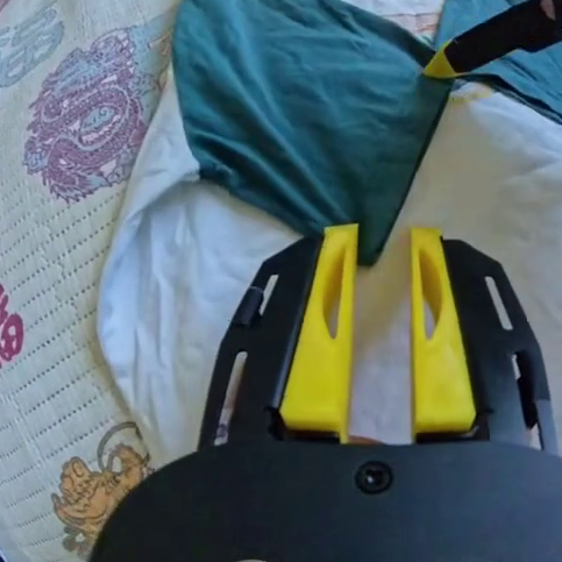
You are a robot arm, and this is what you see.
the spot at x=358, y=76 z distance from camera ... 24.1 centimeters
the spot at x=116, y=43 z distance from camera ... 28.1 centimeters
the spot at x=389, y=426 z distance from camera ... 18.5 centimeters
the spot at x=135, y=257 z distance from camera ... 22.1 centimeters
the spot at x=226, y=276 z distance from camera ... 21.4 centimeters
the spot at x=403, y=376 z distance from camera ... 19.0 centimeters
